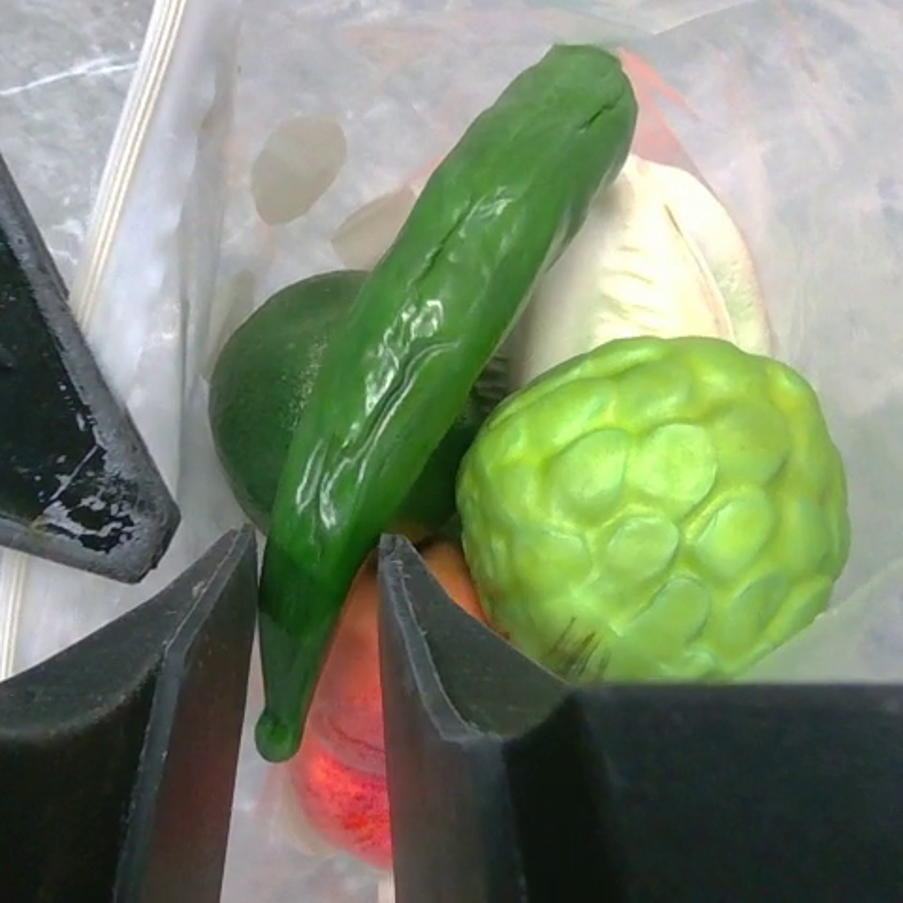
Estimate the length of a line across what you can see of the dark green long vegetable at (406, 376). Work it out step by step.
Physical span ≈ 12.1 cm
Opposite edges: (259, 642), (591, 47)
Span in the image = √((591 − 259)² + (642 − 47)²) = 681 px
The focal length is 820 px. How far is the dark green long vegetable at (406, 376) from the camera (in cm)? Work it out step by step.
Distance = focal length × physical span / span in the image = 820 × 12.1 / 681 = 14.6 cm
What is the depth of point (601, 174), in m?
0.14
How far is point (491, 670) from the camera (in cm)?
8.4
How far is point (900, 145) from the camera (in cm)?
34.7
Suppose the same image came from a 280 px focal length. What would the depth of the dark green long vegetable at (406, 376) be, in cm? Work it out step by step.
Distance = focal length × physical span / span in the image = 280 × 12.1 / 681 = 5.0 cm
